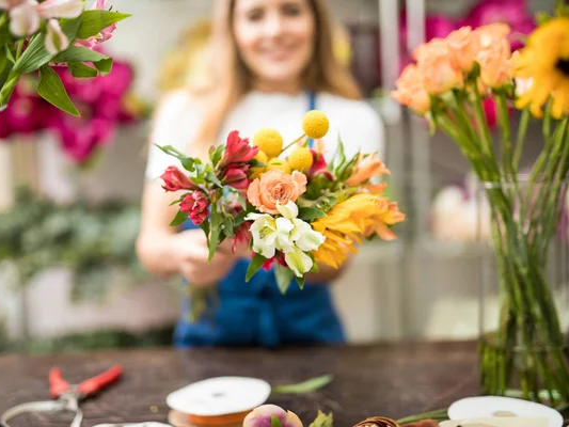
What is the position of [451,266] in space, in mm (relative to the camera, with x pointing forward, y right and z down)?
(2236, 531, 168)

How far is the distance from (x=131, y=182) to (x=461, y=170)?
98 cm

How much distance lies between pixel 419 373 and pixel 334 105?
61 cm

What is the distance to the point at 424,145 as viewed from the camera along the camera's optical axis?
208 centimetres

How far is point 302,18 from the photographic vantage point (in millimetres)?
1271

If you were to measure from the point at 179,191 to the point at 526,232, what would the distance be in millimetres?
370

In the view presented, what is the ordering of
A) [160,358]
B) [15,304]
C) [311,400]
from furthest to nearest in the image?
[15,304], [160,358], [311,400]

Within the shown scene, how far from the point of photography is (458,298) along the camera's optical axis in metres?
2.17

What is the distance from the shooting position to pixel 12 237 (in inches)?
69.8

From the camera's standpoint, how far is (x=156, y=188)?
1254 mm

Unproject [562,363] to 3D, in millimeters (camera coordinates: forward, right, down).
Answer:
(754, 298, 161)

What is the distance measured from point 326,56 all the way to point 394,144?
74cm

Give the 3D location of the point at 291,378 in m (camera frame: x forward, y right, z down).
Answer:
(0.89, 0.01, 0.21)

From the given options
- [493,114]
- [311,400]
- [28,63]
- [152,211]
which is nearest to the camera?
[28,63]

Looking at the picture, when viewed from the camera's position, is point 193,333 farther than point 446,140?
No

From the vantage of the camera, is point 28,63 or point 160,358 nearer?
point 28,63

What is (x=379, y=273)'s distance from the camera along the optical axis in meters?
2.22

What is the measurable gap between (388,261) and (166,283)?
69 cm

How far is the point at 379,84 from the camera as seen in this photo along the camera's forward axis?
1.99 metres

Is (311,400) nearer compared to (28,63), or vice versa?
(28,63)

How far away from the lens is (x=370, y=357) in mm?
987

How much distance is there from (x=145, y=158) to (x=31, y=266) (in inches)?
18.6

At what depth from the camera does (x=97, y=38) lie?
2.01 ft
